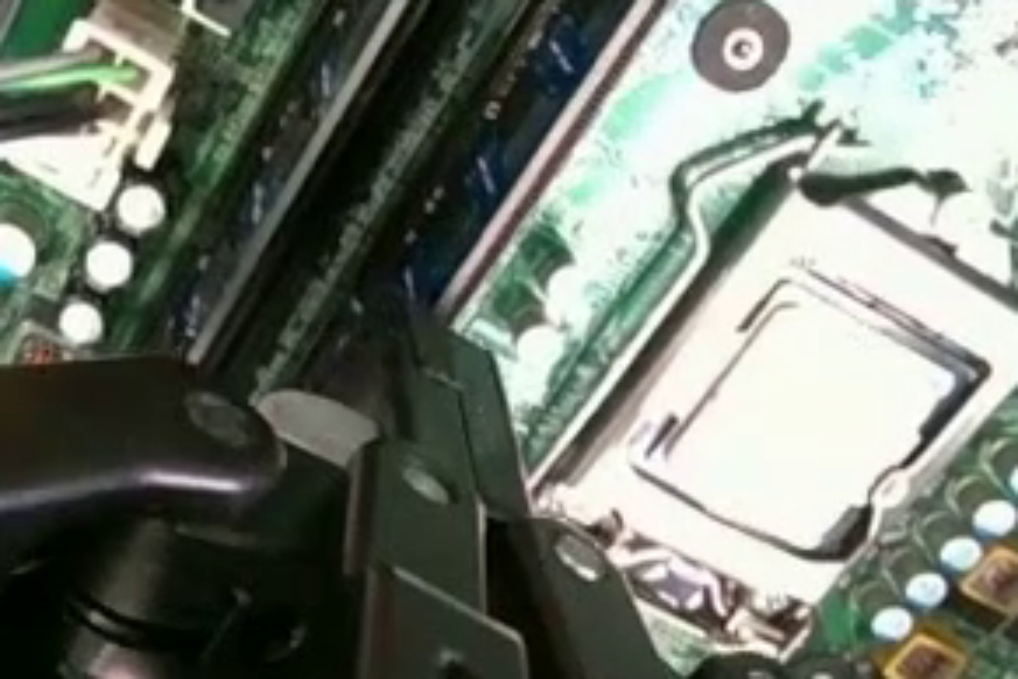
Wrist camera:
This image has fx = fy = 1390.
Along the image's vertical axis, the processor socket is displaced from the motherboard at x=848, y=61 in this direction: down.
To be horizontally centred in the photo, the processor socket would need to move left.
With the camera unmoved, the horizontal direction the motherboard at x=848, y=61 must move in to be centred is left.
